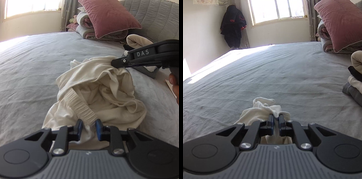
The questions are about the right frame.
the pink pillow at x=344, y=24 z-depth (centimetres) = 44
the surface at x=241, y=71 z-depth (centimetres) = 64
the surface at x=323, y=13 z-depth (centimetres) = 60
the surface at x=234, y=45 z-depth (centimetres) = 221
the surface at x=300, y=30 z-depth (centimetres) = 203
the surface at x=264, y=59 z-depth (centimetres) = 79
